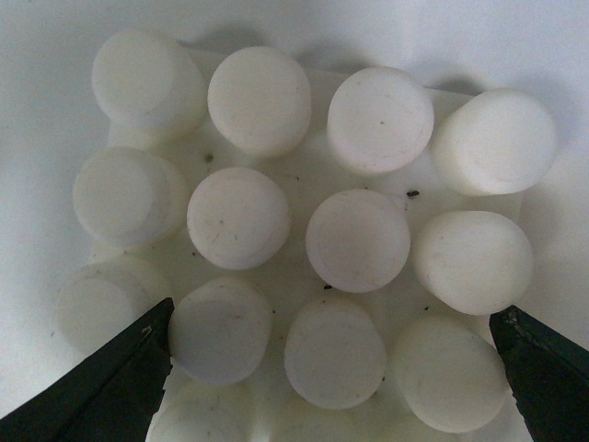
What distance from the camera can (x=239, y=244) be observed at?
3.66 inches

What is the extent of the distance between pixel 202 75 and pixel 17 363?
0.116 meters

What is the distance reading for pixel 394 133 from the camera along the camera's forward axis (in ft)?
0.302

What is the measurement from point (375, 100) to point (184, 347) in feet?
0.258

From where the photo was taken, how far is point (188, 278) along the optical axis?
0.109 metres

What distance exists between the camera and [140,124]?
97 mm

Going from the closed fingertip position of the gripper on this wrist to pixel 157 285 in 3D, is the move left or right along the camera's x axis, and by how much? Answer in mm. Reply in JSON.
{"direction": "left", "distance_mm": 46}

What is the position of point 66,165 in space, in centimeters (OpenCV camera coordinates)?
(-7.7, -2.0, 12.2)

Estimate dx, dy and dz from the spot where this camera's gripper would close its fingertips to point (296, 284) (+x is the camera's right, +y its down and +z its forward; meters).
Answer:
(-0.007, -0.005, 0.008)

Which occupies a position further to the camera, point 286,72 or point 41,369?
point 41,369

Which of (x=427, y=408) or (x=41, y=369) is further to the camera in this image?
(x=41, y=369)

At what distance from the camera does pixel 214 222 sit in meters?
0.093

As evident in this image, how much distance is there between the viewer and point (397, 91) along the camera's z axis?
0.092 metres

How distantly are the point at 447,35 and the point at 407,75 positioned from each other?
0.035m

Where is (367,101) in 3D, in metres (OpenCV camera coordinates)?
(0.018, -0.031, 0.092)

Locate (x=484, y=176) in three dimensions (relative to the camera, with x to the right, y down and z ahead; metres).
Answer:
(0.048, -0.012, 0.092)

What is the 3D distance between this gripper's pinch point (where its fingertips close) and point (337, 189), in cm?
3.4

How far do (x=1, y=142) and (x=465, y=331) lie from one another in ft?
0.518

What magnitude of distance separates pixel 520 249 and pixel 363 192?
0.137 ft

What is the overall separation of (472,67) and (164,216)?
103mm

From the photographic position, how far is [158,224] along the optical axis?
96 mm

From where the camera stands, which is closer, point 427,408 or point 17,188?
point 427,408

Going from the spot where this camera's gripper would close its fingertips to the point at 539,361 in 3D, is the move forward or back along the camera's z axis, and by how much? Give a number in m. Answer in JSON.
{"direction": "back", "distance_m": 0.021}

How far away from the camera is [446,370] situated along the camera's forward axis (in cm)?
9.4

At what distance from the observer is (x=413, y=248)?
0.343 ft
